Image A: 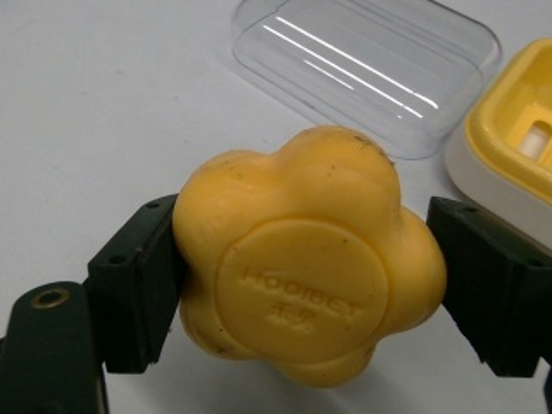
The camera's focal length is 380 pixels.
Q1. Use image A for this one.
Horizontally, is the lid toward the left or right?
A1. right

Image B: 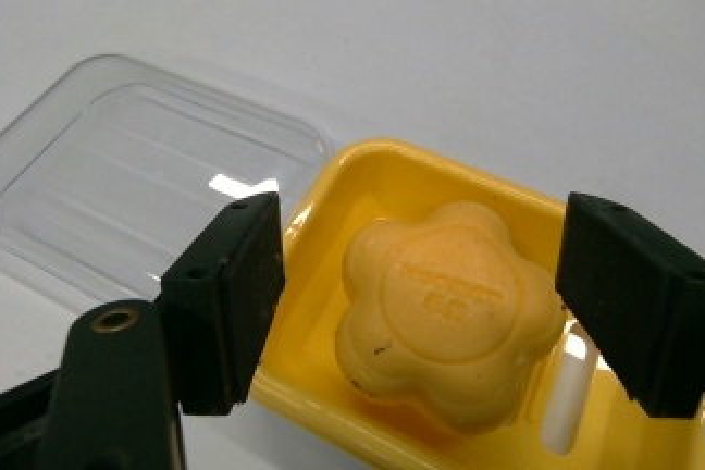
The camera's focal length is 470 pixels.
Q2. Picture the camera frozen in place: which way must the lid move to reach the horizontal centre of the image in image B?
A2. right

